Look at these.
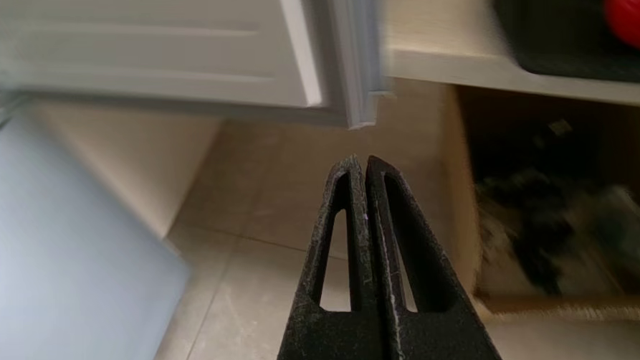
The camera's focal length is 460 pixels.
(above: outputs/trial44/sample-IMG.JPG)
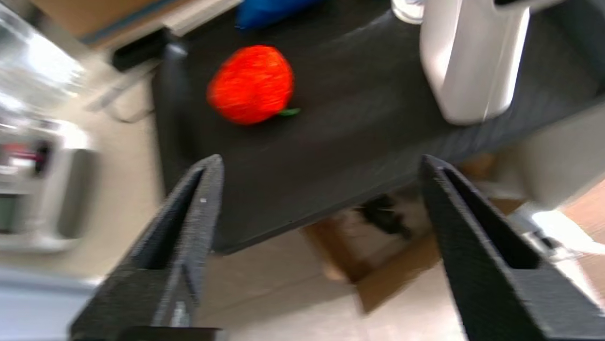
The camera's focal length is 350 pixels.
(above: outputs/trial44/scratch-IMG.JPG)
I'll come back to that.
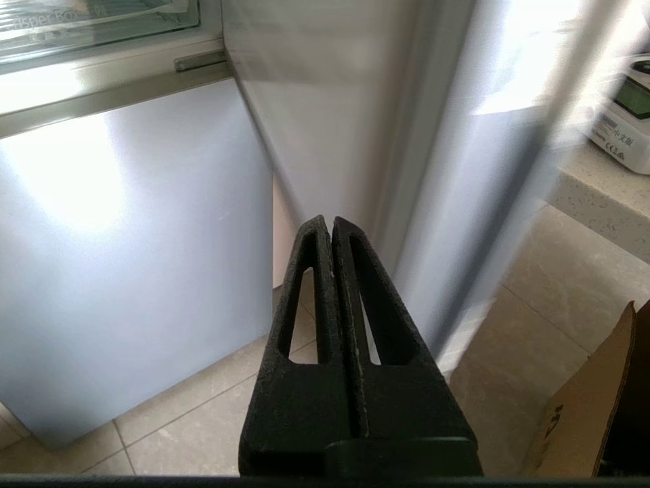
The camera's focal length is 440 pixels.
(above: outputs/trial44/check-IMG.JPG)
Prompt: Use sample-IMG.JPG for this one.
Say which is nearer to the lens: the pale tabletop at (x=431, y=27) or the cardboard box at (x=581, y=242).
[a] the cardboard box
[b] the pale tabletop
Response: b

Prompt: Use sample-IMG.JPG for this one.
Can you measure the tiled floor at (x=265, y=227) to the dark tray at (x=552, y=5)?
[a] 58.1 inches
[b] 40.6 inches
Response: b

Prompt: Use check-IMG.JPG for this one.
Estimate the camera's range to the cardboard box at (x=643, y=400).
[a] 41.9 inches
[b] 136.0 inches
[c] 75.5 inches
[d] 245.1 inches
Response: a

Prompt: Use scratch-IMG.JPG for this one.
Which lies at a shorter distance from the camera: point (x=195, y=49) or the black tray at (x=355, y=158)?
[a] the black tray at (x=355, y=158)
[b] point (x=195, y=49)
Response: a

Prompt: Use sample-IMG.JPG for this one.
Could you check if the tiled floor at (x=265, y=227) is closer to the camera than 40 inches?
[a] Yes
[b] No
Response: b

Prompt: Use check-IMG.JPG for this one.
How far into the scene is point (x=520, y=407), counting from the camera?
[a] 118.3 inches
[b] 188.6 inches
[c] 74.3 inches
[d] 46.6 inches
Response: d

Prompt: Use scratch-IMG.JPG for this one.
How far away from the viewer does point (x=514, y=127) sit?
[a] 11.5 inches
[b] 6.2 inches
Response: a

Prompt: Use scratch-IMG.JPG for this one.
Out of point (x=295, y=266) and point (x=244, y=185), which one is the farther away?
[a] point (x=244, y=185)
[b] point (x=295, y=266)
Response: b

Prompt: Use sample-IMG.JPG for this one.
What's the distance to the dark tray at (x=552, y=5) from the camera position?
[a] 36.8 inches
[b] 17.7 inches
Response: b

